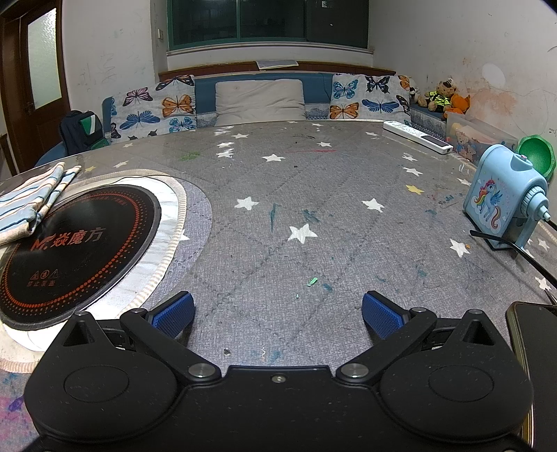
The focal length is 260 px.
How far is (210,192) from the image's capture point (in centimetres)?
26.9

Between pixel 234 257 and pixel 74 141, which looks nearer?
pixel 234 257

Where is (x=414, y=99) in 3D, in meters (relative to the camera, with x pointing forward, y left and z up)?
(1.557, -0.990, 0.978)

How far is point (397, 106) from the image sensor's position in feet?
5.029

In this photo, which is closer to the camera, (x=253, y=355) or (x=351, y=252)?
(x=253, y=355)

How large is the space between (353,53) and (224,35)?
1.301 metres

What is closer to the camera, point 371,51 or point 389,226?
point 389,226

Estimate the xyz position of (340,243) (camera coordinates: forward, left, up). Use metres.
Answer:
(0.199, -0.047, -0.009)

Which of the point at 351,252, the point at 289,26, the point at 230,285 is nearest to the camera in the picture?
the point at 230,285

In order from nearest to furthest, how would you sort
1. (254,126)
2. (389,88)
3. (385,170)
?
(385,170), (254,126), (389,88)

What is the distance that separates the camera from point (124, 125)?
138.9 centimetres

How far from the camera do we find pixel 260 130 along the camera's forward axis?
452 millimetres

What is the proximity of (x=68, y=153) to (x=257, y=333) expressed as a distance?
1.534m

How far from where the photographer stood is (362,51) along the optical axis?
83.61 inches

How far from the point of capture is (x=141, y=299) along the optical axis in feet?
0.519

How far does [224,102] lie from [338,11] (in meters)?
1.763

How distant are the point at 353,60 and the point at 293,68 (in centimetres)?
90.9

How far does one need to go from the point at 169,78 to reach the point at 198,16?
87.1 cm

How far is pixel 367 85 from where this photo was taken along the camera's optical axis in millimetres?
1564

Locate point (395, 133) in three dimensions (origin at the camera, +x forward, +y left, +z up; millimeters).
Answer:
(471, -236, 202)

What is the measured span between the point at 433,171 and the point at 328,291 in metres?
0.278

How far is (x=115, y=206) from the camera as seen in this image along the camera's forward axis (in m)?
0.259

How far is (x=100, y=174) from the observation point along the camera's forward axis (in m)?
0.338
